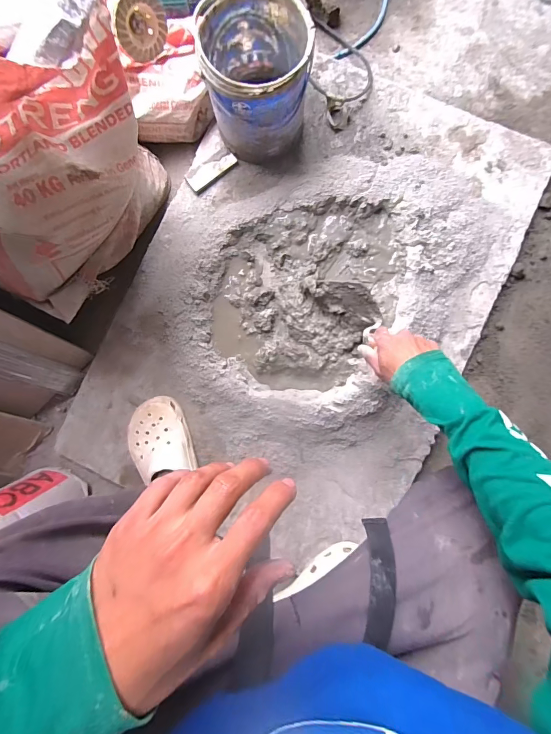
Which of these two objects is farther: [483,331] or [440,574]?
[483,331]

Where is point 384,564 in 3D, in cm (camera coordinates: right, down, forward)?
(12.1, 21.7, 43.3)

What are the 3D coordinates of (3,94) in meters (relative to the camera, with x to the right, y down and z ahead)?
(-0.244, -0.245, 0.302)

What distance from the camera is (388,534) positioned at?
18.36 inches

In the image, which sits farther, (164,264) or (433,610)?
(164,264)

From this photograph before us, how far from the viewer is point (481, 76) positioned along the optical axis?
70.3 centimetres

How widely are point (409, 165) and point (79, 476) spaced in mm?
873

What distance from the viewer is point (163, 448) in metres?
0.65

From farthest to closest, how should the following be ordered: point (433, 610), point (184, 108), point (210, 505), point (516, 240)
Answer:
point (516, 240), point (184, 108), point (433, 610), point (210, 505)

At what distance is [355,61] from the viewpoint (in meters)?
0.70

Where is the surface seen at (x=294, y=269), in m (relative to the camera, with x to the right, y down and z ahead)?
(0.036, -0.188, 0.684)

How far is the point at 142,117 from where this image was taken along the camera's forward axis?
0.63 meters

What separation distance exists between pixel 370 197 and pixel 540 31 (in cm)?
50.8

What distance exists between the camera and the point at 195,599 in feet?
0.62

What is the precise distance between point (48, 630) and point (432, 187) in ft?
2.56

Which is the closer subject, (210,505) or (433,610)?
(210,505)

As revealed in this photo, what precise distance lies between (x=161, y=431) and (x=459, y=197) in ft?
2.30

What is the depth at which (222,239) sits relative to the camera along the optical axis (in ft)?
2.15

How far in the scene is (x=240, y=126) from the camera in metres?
0.58

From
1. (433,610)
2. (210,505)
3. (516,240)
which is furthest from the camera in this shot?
(516,240)

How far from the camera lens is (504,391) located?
2.345 ft

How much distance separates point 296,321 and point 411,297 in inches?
8.24

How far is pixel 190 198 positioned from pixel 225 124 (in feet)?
0.50
